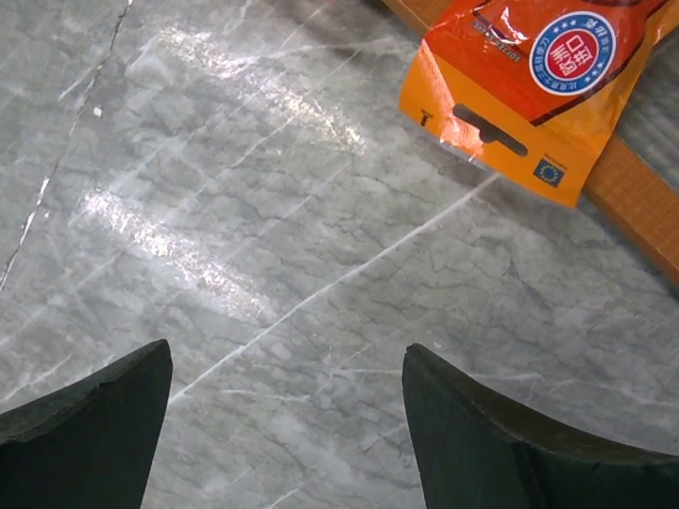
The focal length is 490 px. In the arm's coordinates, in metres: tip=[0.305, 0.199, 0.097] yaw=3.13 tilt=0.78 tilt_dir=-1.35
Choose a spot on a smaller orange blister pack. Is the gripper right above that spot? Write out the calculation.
Smaller orange blister pack: pixel (522, 83)
Spot straight below the gripper: (331, 312)
Error right in the picture ≈ 0.073 m
Error up in the picture ≈ 0.088 m
Picture right, in the arm's axes = (cos(yaw), sin(yaw)) = (cos(3.13), sin(3.13)) = (-1.000, 0.012)
Picture up, in the arm's axes = (-sin(yaw), cos(yaw)) = (-0.012, -1.000)
Move = error right × picture right + error up × picture up = 0.073 × (-1.000, 0.012) + 0.088 × (-0.012, -1.000) = (-0.074, -0.087) m
Goal = tip + move = (0.305, 0.199) + (-0.074, -0.087) = (0.231, 0.112) m
Length of the move = √((-0.074)² + (-0.087)²) = 0.114 m
Lined up (within 0.02 m)? 0.114 ≥ 0.02, so no
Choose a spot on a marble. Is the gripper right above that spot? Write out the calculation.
Marble: pixel (204, 176)
Spot straight below the gripper: (331, 312)
Error right in the picture ≈ -0.062 m
Error up in the picture ≈ 0.065 m
Picture right, in the arm's axes = (cos(yaw), sin(yaw)) = (cos(3.13), sin(3.13)) = (-1.000, 0.012)
Picture up, in the arm's axes = (-sin(yaw), cos(yaw)) = (-0.012, -1.000)
Move = error right × picture right + error up × picture up = -0.062 × (-1.000, 0.012) + 0.065 × (-0.012, -1.000) = (0.061, -0.066) m
Goal = tip + move = (0.305, 0.199) + (0.061, -0.066) = (0.366, 0.133) m
Length of the move = √(0.061² + (-0.066)²) = 0.090 m
Lined up (within 0.02 m)? 0.090 ≥ 0.02, so no
